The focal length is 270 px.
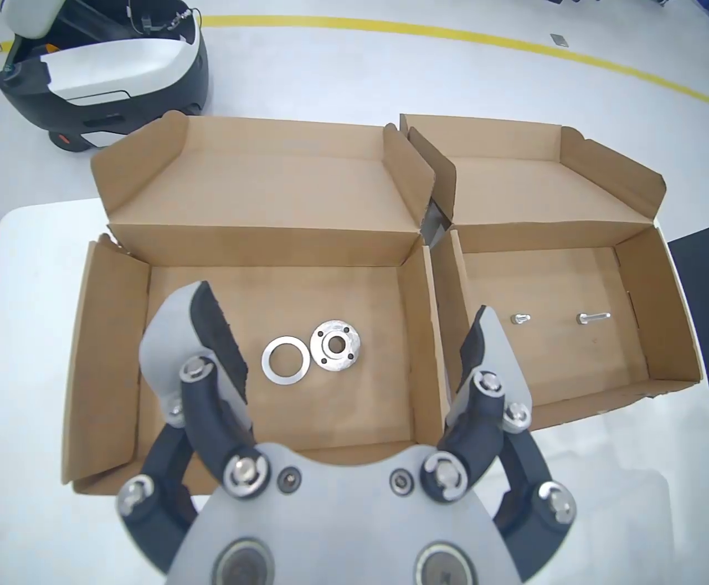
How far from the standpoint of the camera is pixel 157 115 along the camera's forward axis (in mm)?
941

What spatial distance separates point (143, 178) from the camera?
0.948 ft

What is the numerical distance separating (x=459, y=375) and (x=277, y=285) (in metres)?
0.23

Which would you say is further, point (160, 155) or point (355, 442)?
point (160, 155)

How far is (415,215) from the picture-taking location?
0.938 feet

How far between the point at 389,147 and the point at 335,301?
251 mm

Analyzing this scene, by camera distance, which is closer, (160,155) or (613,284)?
(160,155)

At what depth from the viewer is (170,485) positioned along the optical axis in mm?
69

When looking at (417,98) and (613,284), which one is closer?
(613,284)

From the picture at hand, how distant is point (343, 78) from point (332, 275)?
141.9cm

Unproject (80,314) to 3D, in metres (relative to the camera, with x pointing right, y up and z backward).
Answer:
(-0.226, -0.016, -0.212)

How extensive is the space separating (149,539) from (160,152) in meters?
0.41

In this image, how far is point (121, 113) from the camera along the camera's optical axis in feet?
2.85

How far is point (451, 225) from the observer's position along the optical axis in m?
0.28

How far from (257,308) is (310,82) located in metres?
1.41

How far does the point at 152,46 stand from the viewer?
2.657 ft

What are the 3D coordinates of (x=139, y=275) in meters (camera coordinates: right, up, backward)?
(-0.220, 0.023, -0.274)

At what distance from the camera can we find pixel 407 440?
28.5cm

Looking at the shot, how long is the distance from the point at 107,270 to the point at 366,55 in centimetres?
168.9

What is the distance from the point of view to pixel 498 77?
1447 mm

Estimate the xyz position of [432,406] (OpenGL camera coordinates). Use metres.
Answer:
(0.082, -0.104, -0.248)

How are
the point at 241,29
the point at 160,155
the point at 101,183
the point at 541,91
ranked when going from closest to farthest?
the point at 101,183, the point at 160,155, the point at 241,29, the point at 541,91

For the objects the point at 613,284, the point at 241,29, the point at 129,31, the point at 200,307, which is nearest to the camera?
the point at 200,307
